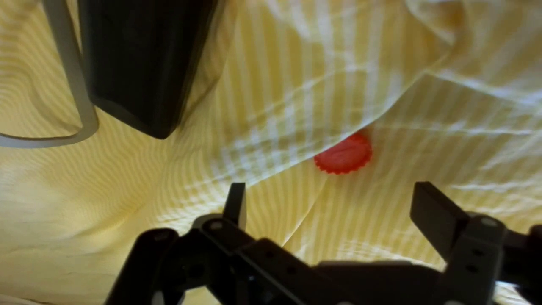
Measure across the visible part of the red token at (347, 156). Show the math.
Real span ≈ 3.2 cm
Endpoints: (322, 170), (371, 143)
Span in pixels = √((371 - 322)² + (170 - 143)²) = 56 px
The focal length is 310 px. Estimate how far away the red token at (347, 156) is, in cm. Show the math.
Distance = focal length · real span / span in pixels = 310 · 3.2 / 56 = 17.7 cm
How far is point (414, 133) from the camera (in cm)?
15.3
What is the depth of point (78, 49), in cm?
17.3
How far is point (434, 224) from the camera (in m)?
0.139
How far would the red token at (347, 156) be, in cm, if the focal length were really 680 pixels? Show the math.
Distance = focal length · real span / span in pixels = 680 · 3.2 / 56 = 38.9 cm
